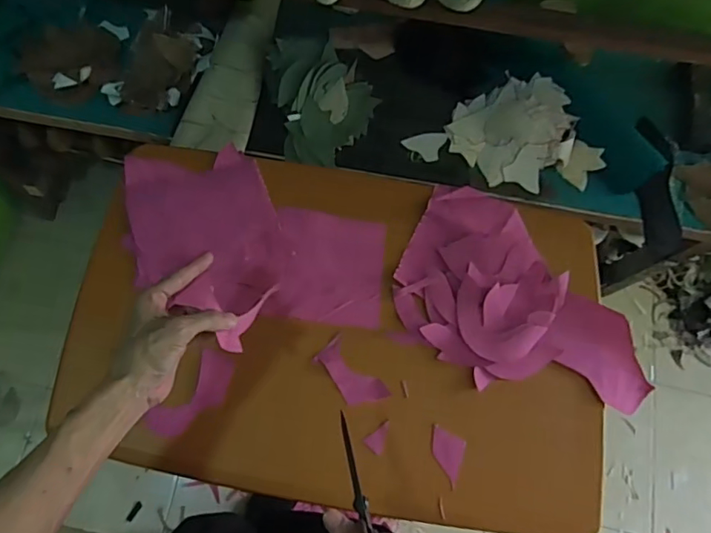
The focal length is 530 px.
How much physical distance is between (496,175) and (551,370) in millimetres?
373

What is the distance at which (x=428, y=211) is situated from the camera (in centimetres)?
83.2

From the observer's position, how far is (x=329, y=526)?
46.9 cm

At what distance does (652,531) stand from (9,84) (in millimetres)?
1726

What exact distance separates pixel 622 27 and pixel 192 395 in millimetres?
1063

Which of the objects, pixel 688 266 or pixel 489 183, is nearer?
pixel 489 183

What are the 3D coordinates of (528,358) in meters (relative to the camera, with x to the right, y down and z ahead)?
(0.230, 0.128, 0.773)

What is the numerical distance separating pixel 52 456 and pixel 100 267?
38.7 centimetres

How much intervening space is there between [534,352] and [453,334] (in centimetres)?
11.4

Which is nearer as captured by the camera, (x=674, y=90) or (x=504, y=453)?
(x=504, y=453)

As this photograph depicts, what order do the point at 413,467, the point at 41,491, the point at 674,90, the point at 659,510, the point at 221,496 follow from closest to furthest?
the point at 41,491, the point at 413,467, the point at 674,90, the point at 221,496, the point at 659,510

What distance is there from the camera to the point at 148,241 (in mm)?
722

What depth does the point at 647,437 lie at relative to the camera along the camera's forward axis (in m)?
1.478

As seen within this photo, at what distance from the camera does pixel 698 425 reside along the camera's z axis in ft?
5.014

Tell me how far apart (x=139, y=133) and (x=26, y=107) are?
0.663 feet

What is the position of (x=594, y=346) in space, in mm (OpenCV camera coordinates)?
(335, 116, 822)

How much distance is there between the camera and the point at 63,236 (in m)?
1.390

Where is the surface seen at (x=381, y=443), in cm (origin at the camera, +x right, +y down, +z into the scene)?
(2.9, 23.2, 70.2)

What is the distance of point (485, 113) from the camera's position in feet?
3.322

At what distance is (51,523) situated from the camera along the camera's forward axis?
367 mm

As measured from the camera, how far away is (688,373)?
1583 mm

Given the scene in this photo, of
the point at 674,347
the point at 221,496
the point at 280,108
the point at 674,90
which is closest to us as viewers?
the point at 280,108

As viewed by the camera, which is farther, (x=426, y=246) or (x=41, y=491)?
(x=426, y=246)
